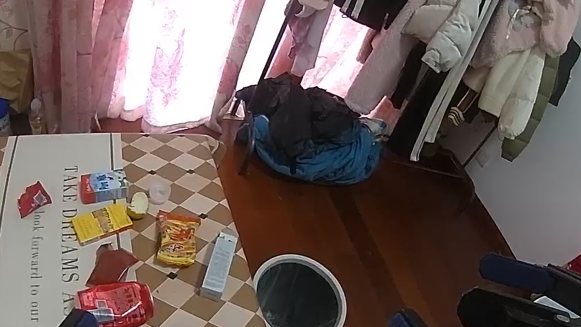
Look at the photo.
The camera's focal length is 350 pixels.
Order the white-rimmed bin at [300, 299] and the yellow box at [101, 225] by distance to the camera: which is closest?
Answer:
The yellow box.
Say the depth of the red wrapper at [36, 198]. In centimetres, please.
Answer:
56.0 centimetres.
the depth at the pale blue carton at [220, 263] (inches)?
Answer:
23.1 inches.
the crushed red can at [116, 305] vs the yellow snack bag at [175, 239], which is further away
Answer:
The yellow snack bag.
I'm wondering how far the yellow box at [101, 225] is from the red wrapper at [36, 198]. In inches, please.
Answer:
5.3 inches.
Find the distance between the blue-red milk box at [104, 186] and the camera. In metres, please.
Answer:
0.622 metres.
